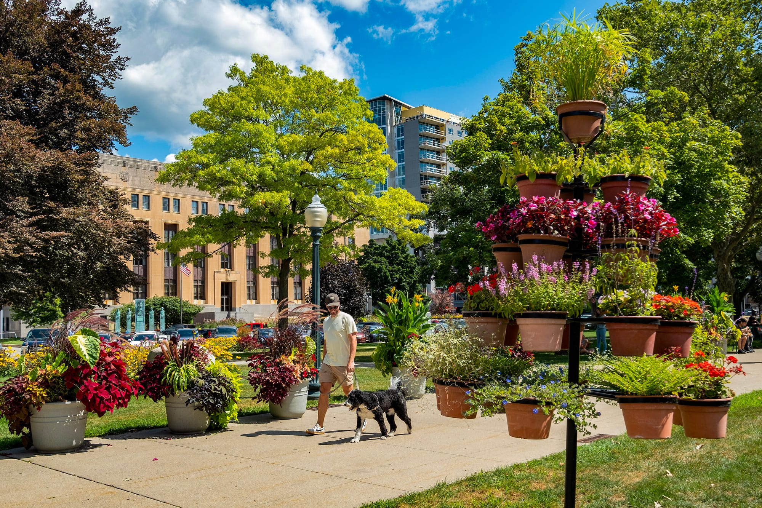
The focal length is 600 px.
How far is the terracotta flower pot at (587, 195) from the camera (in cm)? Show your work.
Opposite edges: (560, 189), (595, 196)
Actual size ≈ 27.0 cm
Apparent size = √((595 - 560)² + (196 - 189)²) = 36 px
Distance from the camera = focal length × actual size / apparent size = 600 × 27.0 / 36 = 450.0 cm
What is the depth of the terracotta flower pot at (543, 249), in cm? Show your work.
Opposite edges: (518, 243), (568, 245)
Actual size ≈ 32.9 cm
Apparent size = √((568 - 518)² + (245 - 243)²) = 50 px
Distance from the camera = focal length × actual size / apparent size = 600 × 32.9 / 50 = 394.8 cm
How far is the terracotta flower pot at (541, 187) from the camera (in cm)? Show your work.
Opposite edges: (517, 186), (561, 185)
Actual size ≈ 31.1 cm
Apparent size = √((561 - 517)² + (186 - 185)²) = 44 px
Distance from the camera = focal length × actual size / apparent size = 600 × 31.1 / 44 = 424.1 cm
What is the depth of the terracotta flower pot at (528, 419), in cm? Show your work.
Opposite edges: (506, 417), (552, 417)
Actual size ≈ 29.6 cm
Apparent size = 552 - 506 = 46 px
Distance from the camera = focal length × actual size / apparent size = 600 × 29.6 / 46 = 386.1 cm
